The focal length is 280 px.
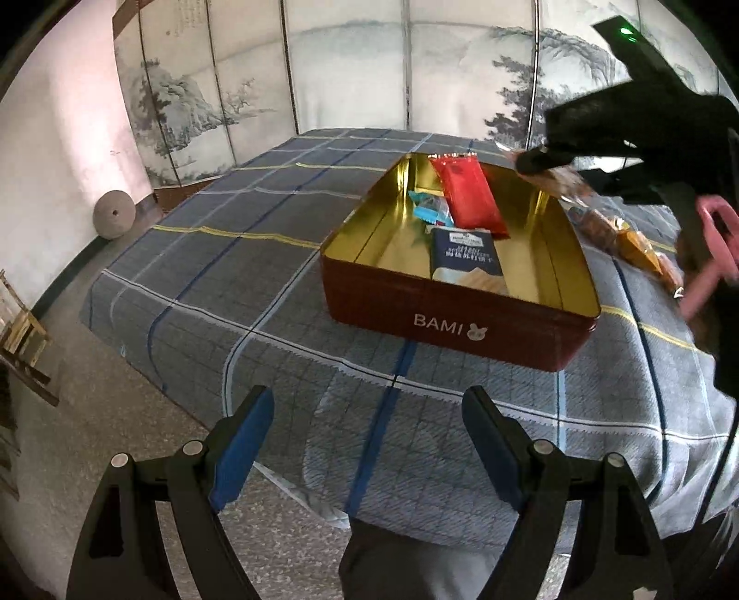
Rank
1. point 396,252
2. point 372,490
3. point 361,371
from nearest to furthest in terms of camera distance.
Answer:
point 372,490 < point 361,371 < point 396,252

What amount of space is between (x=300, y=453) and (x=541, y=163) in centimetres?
25.3

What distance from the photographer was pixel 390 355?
173 millimetres

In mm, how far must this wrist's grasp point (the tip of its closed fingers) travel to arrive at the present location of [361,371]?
36

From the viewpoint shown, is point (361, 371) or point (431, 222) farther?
point (431, 222)

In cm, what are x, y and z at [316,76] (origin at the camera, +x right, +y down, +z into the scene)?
(-21.7, -99.8, 86.9)

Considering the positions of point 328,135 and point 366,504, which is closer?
point 366,504

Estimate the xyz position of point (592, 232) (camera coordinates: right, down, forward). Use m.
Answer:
(0.276, -0.100, 0.258)

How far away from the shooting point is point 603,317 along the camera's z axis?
0.180 meters

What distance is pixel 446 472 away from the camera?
126 millimetres

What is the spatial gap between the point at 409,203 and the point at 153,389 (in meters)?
1.112

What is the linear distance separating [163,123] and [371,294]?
1.953 metres

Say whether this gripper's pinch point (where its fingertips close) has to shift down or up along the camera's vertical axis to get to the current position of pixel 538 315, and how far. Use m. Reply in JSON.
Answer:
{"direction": "up", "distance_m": 0.034}

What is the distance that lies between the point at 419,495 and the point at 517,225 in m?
0.282

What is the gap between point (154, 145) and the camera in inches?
48.89

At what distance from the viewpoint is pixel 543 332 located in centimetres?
13.8

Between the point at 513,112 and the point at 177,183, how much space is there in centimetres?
198.5

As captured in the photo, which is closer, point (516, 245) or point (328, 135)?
point (516, 245)

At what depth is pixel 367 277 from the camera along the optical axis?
156mm

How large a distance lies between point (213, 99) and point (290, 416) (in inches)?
66.44

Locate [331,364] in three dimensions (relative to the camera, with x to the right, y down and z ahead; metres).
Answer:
(-0.022, 0.031, 0.169)

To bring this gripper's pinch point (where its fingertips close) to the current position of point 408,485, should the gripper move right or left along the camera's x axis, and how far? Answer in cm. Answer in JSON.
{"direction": "right", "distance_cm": 2.1}

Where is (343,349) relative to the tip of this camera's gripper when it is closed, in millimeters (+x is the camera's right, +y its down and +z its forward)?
(-15, -13, 47)

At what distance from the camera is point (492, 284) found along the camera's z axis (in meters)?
0.188

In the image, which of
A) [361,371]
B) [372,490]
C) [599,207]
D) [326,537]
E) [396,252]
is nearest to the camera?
[372,490]

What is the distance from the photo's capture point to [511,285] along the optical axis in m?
0.211

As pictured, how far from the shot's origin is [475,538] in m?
0.110
